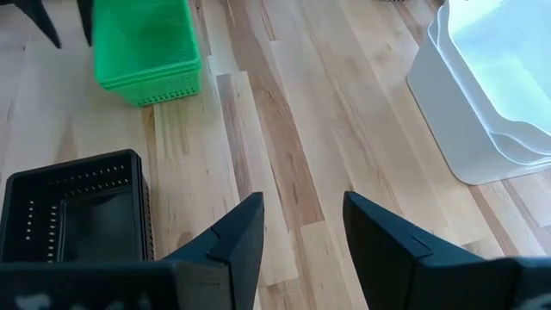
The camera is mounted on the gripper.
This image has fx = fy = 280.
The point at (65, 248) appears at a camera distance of 29.0 centimetres.
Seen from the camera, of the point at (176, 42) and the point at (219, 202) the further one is the point at (176, 42).
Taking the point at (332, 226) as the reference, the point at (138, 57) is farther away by 10.0 centimetres.
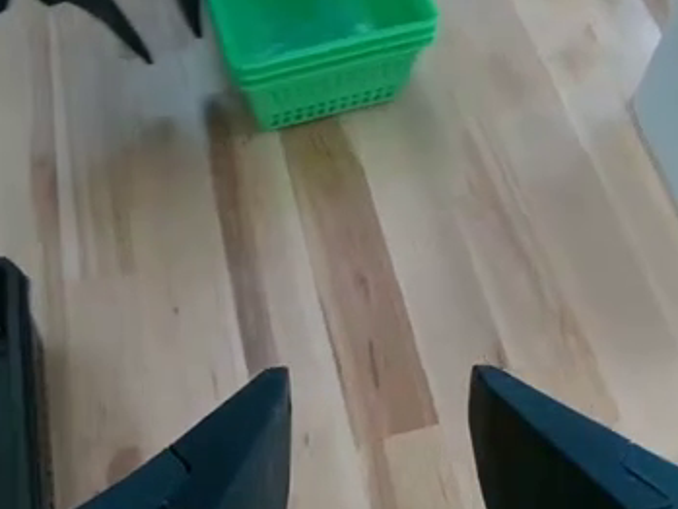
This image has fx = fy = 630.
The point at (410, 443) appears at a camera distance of 30.6 centimetres.
